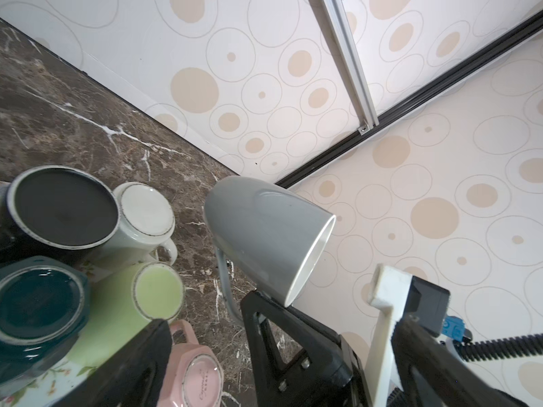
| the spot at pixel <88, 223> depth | 21.3 centimetres |
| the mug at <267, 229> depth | 17.0 centimetres |
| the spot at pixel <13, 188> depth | 18.1 centimetres |
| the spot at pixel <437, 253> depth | 55.2 centimetres |
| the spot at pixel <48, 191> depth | 19.9 centimetres |
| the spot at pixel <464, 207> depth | 54.7 centimetres |
